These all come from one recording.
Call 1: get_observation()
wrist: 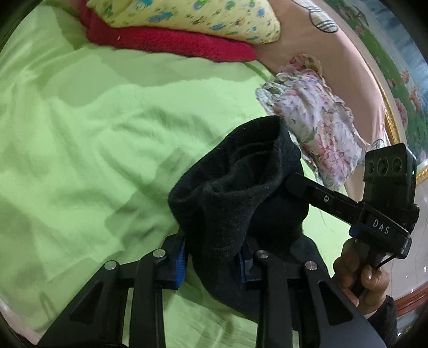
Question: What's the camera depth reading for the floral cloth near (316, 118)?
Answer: 36.8 cm.

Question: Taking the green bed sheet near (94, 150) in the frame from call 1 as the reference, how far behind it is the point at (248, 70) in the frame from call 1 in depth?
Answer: 29.8 cm.

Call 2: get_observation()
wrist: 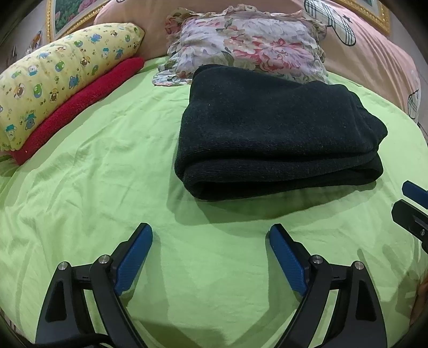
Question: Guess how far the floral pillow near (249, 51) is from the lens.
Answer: 26.8 cm.

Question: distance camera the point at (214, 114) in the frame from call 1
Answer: 21.3 cm.

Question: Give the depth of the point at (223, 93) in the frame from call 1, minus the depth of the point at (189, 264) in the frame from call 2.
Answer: 16.6 cm.

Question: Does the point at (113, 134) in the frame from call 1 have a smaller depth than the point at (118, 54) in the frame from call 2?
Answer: Yes.

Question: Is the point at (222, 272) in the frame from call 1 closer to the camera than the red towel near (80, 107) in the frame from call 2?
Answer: Yes.

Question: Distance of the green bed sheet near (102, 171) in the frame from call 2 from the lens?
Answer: 14.6 cm.

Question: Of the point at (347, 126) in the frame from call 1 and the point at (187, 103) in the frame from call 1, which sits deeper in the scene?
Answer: The point at (347, 126) in the frame from call 1.

